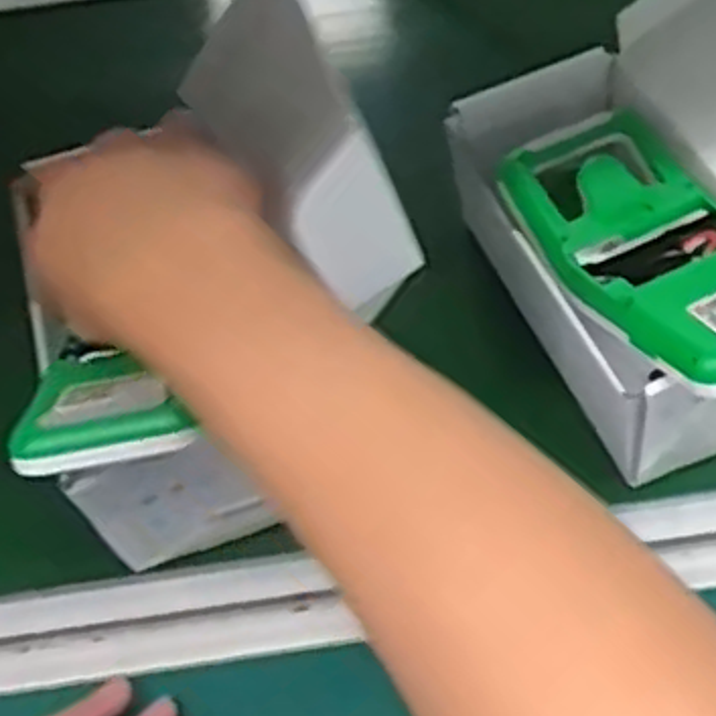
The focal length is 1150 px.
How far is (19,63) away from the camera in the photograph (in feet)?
2.56

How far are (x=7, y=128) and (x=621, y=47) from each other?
468 millimetres

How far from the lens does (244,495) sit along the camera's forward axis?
476 mm

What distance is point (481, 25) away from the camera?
30.85 inches

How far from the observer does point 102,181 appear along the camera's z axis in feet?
1.43

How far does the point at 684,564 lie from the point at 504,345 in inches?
7.22

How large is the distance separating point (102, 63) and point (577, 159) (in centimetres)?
39.5

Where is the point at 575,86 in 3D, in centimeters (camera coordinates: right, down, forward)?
(10.7, -13.3, 55.7)

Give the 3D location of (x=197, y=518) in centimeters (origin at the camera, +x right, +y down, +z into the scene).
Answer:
(-6.4, 6.6, 48.1)

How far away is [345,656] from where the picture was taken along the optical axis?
466 mm

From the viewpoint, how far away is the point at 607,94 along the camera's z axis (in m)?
0.57

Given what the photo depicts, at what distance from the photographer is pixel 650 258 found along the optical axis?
18.63 inches

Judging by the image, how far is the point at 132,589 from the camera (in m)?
0.49

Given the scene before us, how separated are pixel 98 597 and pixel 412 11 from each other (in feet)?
1.44

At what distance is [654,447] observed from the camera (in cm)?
46.3

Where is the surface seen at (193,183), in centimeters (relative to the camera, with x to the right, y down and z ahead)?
(-5.4, -5.9, 40.3)
